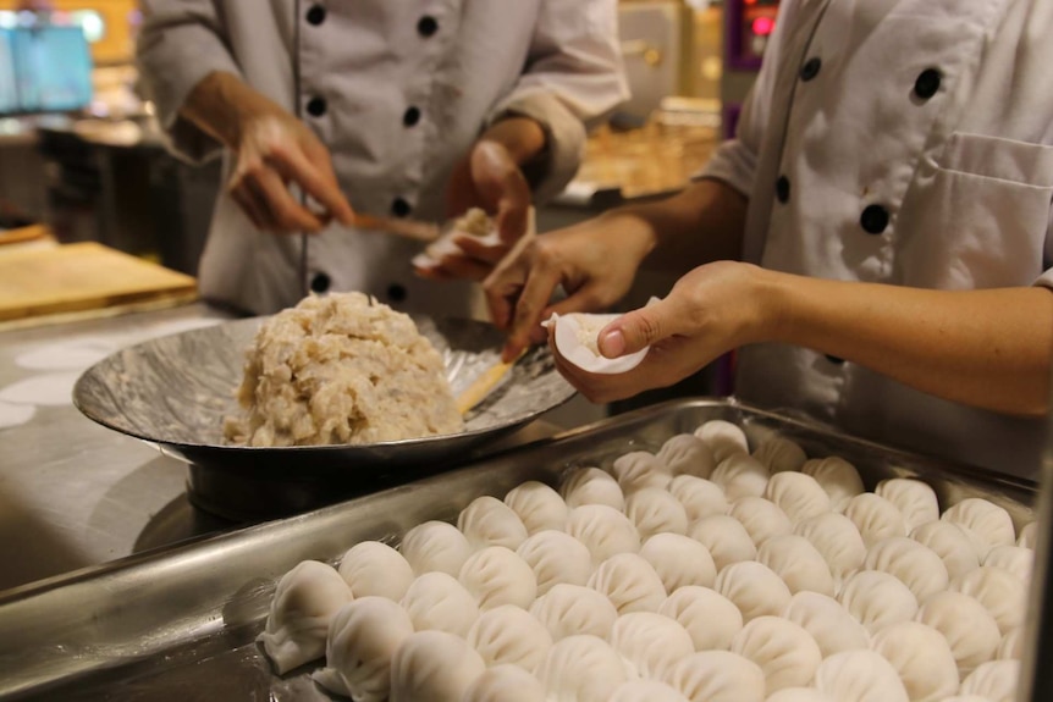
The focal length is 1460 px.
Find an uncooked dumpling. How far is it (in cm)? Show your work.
Position in the image: (302, 614)
Opposite edges: (276, 669), (325, 564)
Size in pixels = sqrt((325 - 276)^2 + (669 - 564)^2) = 116 px
True size ≈ 6.0 cm
Distance = focal length * true size / size in pixels = 1460 * 6.0 / 116 = 75.5 cm
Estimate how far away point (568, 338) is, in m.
0.89
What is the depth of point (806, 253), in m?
1.04
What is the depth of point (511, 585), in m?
0.78
